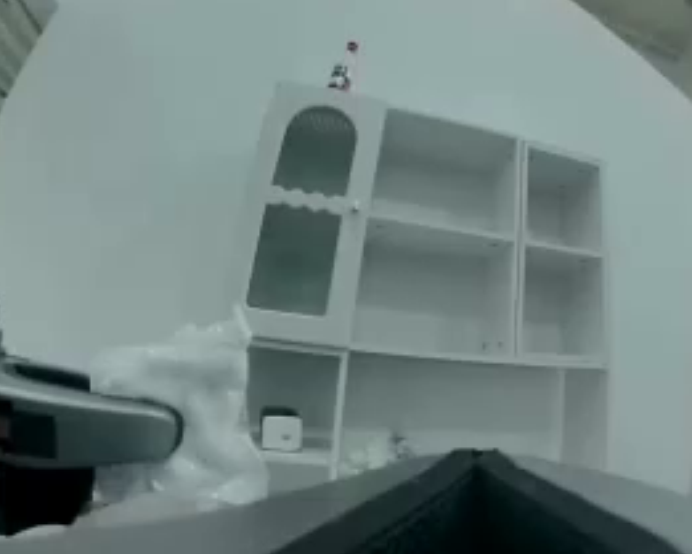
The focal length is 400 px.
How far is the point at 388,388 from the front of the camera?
3.752ft

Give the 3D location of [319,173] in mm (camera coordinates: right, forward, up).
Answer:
(-70, 991, 252)

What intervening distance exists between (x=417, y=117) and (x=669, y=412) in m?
1.359

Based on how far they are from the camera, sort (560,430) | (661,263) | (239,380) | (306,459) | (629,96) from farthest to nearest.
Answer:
(629,96), (661,263), (560,430), (306,459), (239,380)

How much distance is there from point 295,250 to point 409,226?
288 mm

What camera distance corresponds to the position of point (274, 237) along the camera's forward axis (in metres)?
0.961

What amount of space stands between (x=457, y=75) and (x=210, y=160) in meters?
0.883

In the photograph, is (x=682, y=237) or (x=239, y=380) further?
(x=682, y=237)

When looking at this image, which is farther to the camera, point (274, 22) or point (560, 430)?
point (274, 22)

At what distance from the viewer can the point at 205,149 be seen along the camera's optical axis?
1215 mm

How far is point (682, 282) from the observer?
119.2 cm

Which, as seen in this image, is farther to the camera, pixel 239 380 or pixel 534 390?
pixel 534 390

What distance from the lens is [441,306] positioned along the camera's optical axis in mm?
1177

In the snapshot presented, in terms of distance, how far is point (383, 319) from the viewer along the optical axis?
3.833ft

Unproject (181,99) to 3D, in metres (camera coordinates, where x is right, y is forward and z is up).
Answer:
(-0.545, 1.245, 0.547)

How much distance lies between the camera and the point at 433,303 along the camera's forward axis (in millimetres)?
1178

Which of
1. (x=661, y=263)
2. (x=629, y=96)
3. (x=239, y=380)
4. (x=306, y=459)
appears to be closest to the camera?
(x=239, y=380)

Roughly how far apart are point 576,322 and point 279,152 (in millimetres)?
973

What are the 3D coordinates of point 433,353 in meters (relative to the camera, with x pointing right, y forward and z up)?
(0.199, 0.922, -0.183)

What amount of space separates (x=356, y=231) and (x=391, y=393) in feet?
1.603

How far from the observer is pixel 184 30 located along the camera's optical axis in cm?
129.7

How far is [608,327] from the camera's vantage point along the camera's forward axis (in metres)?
0.929

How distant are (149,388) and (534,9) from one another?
1965 millimetres
